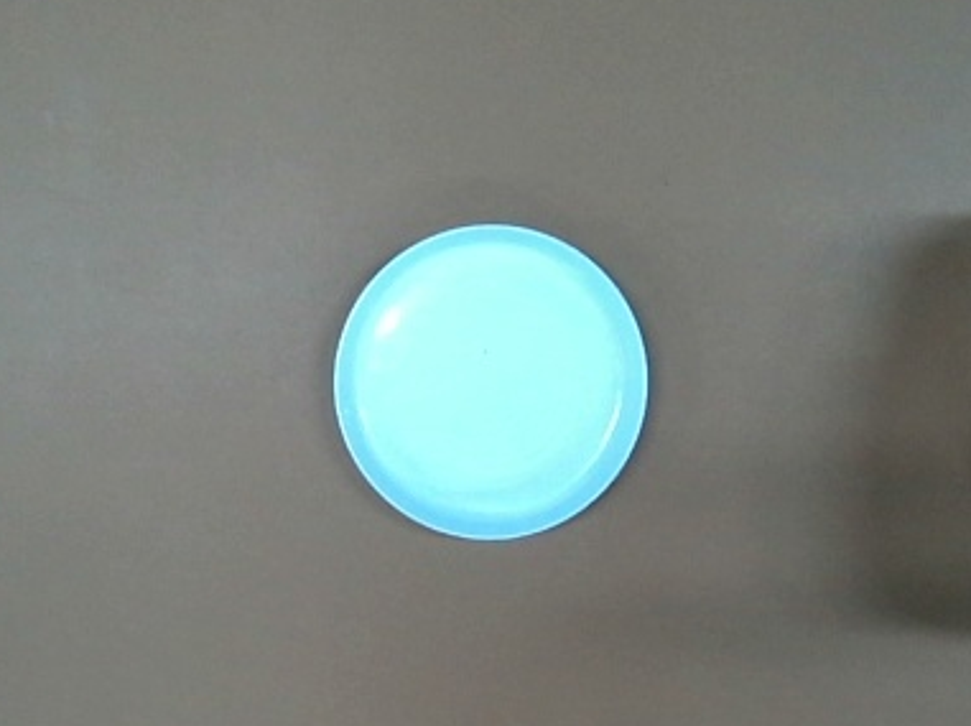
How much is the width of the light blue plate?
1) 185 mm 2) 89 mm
1
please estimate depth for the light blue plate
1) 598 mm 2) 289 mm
1
